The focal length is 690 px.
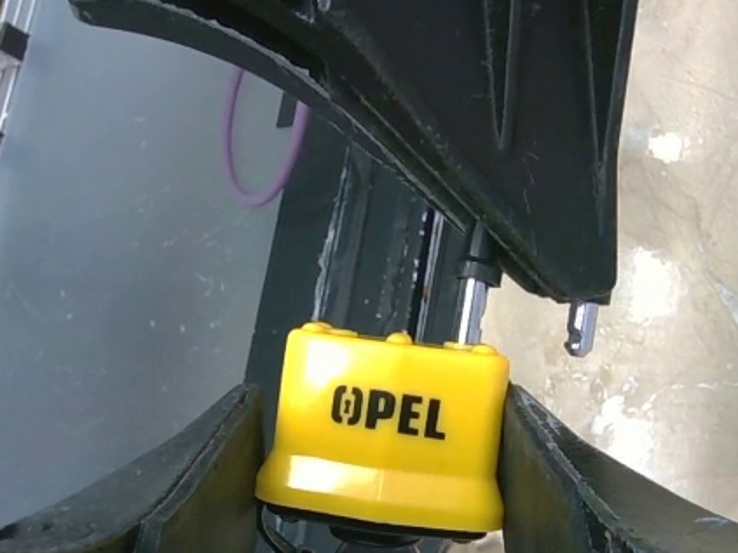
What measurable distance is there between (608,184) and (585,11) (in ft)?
0.109

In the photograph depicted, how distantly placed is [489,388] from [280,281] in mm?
312

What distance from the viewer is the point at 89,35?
64.5 cm

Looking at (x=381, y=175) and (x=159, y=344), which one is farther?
(x=159, y=344)

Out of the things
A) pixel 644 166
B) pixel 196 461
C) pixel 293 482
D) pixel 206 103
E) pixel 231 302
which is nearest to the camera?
pixel 196 461

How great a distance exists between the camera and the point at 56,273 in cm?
57.8

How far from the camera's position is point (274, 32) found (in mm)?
133

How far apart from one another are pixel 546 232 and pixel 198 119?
43.4 cm

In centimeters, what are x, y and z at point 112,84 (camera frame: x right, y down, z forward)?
(-22.0, -16.4, 60.2)

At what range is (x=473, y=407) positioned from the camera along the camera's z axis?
0.418 feet

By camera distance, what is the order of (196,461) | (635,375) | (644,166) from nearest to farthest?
(196,461) < (635,375) < (644,166)

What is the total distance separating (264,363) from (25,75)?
469mm

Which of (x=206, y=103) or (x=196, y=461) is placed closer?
(x=196, y=461)

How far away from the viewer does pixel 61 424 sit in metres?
0.521

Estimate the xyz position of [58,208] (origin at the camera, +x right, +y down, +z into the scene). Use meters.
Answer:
(-0.268, -0.058, 0.602)

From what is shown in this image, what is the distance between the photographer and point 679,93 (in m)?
0.325

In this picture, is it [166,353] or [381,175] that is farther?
[166,353]

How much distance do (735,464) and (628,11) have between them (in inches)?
8.48

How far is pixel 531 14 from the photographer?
0.429 ft

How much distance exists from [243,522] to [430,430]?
0.037m

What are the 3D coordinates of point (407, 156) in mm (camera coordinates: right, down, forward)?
(8, -24, 139)

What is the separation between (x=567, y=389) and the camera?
318 millimetres

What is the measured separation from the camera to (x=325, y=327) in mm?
137
